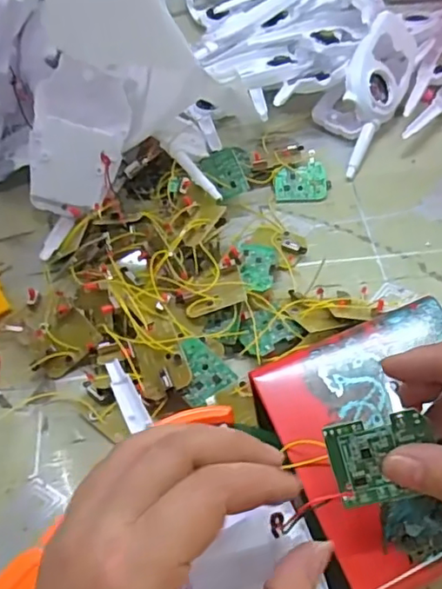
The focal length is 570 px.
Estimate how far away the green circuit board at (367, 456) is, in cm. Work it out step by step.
Opposite edges: (329, 462), (434, 440)
Physical size ~ 4.2 cm
Size in the image = sqrt((434 - 329)**2 + (462 - 440)**2) = 107 px
Distance = focal length * physical size / size in the image = 570 * 4.2 / 107 = 22.4 cm
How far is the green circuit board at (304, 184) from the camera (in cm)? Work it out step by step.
Opposite edges: (271, 182), (329, 182)
Physical size ~ 4.8 cm
Size in the image = 329 - 271 = 58 px
Distance = focal length * physical size / size in the image = 570 * 4.8 / 58 = 47.2 cm
